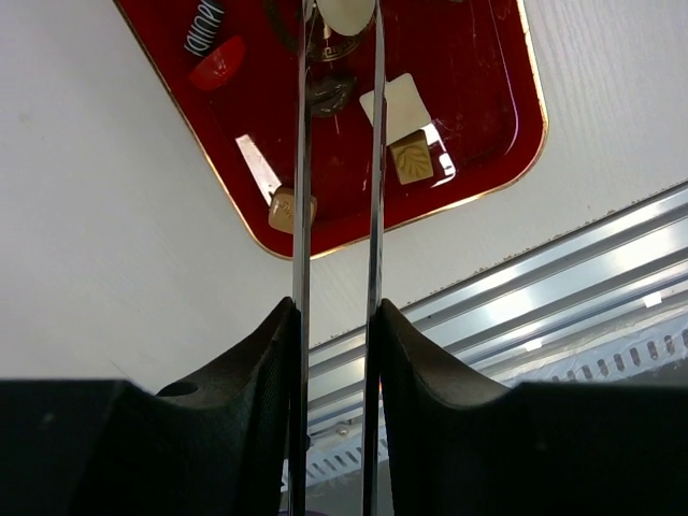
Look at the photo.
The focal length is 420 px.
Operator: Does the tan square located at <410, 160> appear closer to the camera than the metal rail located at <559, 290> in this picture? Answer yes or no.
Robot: yes
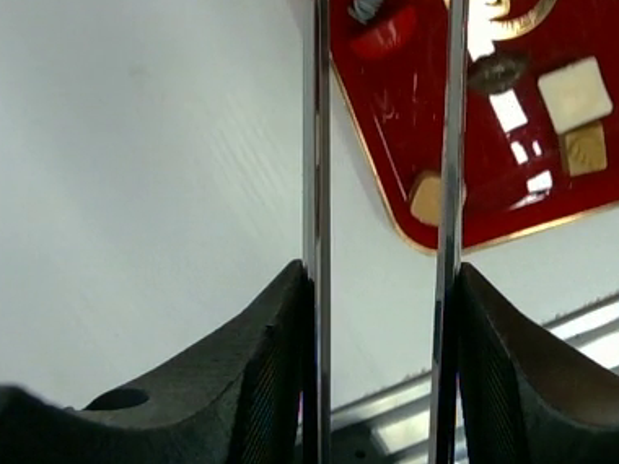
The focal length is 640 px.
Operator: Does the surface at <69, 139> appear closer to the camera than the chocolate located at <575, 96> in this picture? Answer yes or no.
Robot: no
